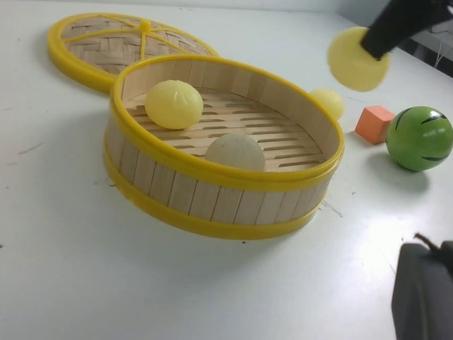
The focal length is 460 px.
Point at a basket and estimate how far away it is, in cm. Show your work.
Position in the image: (220, 201)
Edges: (109, 120), (331, 176)
Span in the image = √((331 - 109)² + (176 - 120)²) = 229 px
Real span ≈ 19.7 cm
Depth = focal length · real span / span in the image = 460 · 19.7 / 229 = 39.6 cm
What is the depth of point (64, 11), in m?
0.682
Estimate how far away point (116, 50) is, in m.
0.556
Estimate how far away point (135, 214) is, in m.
0.379
